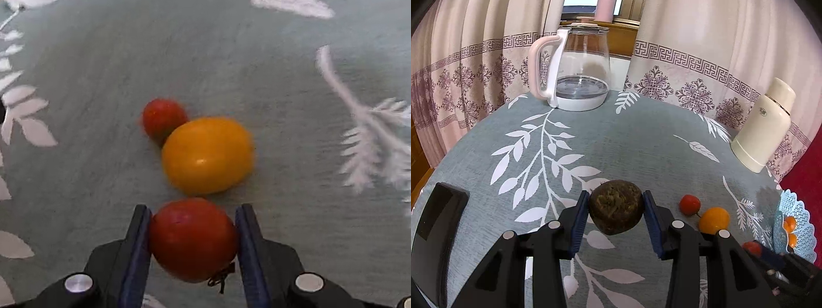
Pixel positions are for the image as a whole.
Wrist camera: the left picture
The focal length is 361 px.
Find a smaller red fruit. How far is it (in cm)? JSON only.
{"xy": [163, 116], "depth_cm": 20.1}
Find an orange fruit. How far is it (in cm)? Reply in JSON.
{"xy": [207, 154], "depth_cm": 16.9}
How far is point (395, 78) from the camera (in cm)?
20.8
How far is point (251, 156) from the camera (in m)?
0.18
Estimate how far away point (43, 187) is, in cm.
20.6
